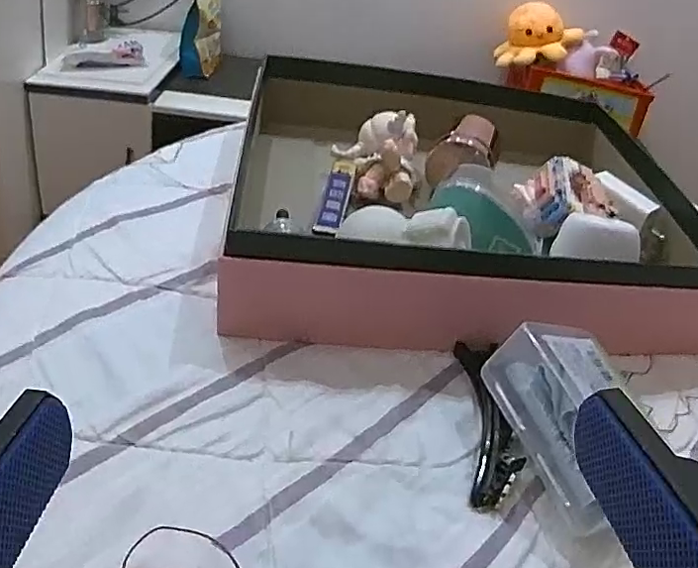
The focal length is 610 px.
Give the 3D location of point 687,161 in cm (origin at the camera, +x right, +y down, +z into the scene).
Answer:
(102.5, -34.2, 161.0)

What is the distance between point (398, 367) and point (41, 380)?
162 mm

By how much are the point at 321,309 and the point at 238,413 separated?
6.2 centimetres

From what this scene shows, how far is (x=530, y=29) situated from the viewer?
1.26 meters

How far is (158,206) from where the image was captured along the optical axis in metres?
0.36

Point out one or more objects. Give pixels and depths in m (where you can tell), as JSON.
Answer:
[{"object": "black hair clip", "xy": [492, 438], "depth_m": 0.249}, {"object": "clear plastic case", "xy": [549, 418]}]

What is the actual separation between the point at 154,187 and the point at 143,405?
0.18 meters

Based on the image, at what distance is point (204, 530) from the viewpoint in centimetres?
20.2

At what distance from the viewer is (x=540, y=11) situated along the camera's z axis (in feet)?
4.11

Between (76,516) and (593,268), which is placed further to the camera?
(593,268)

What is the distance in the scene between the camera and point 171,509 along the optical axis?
0.678 feet

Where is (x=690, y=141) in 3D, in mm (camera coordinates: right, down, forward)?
(1019, -394, 1571)

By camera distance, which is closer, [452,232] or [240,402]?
[240,402]

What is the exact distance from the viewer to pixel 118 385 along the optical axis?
0.809ft

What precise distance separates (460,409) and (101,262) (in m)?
0.20

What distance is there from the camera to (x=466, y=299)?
0.28 m

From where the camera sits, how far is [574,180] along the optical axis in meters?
0.36

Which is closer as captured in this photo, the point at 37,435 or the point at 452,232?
the point at 37,435
